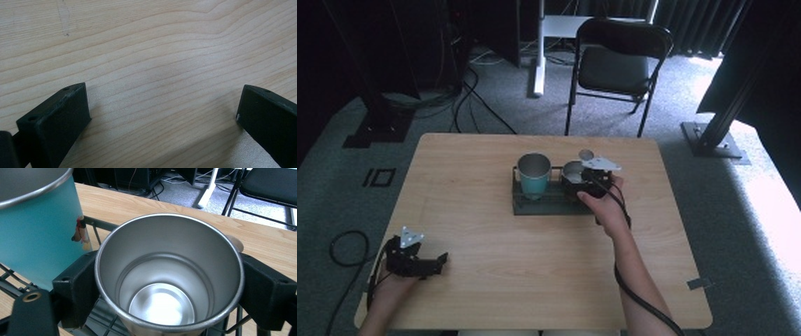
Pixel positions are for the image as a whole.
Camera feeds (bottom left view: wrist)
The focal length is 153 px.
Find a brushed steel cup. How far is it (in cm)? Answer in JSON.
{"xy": [168, 273], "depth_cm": 13.0}
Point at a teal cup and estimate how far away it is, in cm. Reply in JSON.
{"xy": [38, 234], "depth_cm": 9.0}
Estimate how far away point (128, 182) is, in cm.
155.3
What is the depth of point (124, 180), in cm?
154.7
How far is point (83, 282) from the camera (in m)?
0.069
